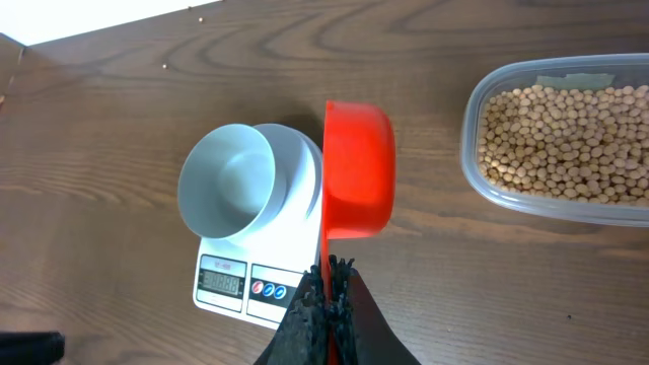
Prompt: The point at x=245, y=285 and the point at x=308, y=111: distance?
A: 11cm
B: 22cm
C: 3cm
D: 5cm
Response: B

Prompt: Give me the depth of the point at x=259, y=175.
A: 37cm
B: 7cm
C: 21cm
D: 12cm
Response: A

Prompt: How far is the point at x=308, y=111 from where the picture was taken?
A: 76cm
B: 41cm
Response: B

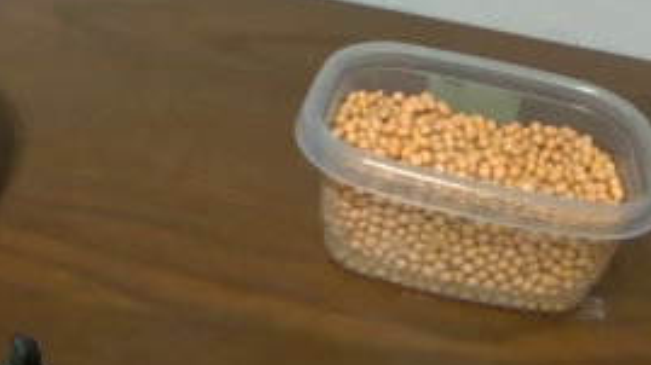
Prompt: The point at x=88, y=10 and the point at x=628, y=134: distance?
A: 37cm
B: 25cm
C: 54cm
D: 16cm
Response: A

Prompt: Give me the depth of the point at x=625, y=56.
A: 59cm
B: 114cm
Response: A

Prompt: How far is the point at x=477, y=342 from where the picture was taken?
A: 51cm
B: 33cm
C: 22cm
D: 14cm
Response: B

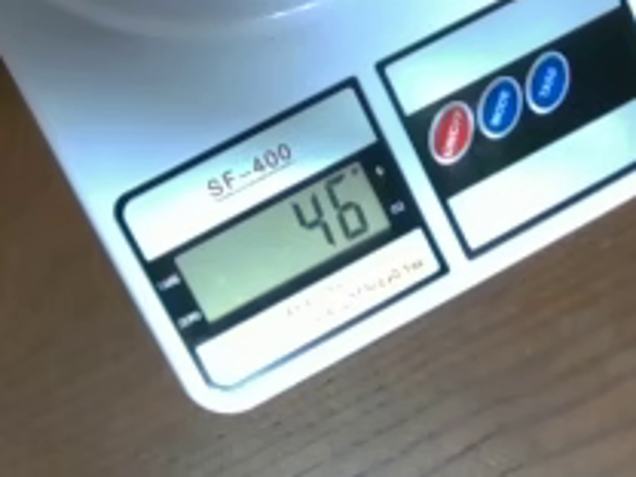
Prompt: The point at x=221, y=87 and the point at x=558, y=233: distance?
A: 21cm
B: 6cm
C: 14cm
D: 9cm
Response: D

Prompt: Give me the depth of the point at x=221, y=87.
A: 43cm
B: 24cm
Response: B

Prompt: How far is the point at x=334, y=160 from where the picture was taken?
A: 13cm
B: 25cm
Response: B

